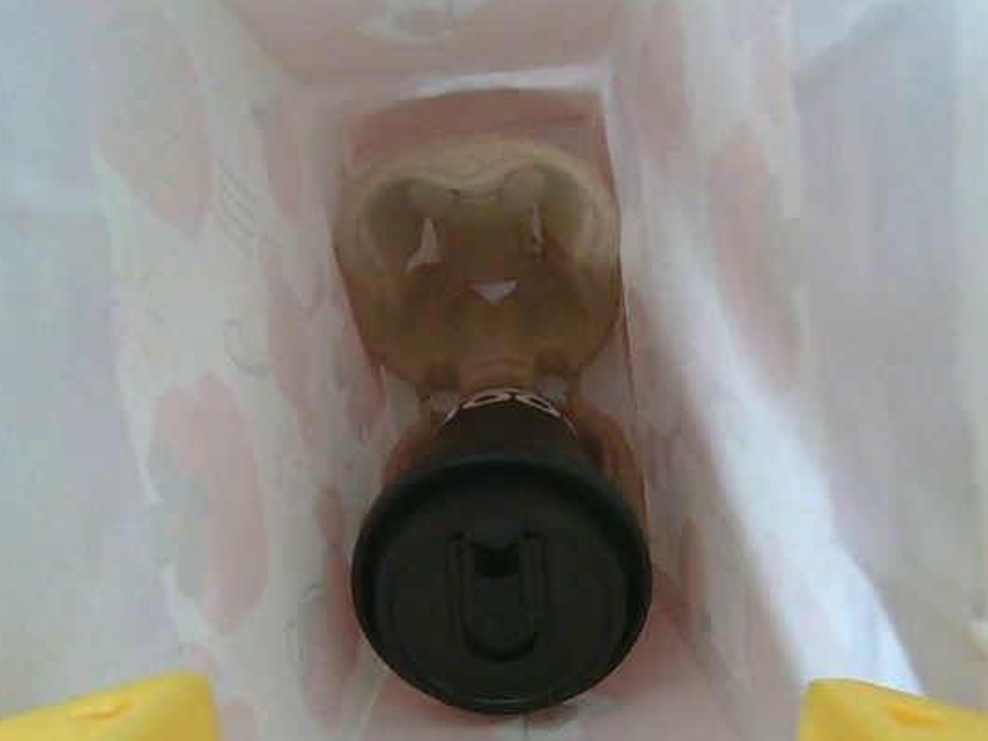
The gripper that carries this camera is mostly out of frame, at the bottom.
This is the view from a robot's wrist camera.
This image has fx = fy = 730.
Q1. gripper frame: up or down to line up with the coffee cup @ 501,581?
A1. down

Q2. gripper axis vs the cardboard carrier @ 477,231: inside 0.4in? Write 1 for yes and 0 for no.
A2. 0

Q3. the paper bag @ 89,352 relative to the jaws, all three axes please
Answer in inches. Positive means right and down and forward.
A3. (-2.6, -1.4, 1.5)

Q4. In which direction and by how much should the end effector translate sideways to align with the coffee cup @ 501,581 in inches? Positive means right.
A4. -0.1

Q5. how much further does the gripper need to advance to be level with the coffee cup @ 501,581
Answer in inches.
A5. 3.9

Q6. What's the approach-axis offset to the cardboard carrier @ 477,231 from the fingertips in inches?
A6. 9.9

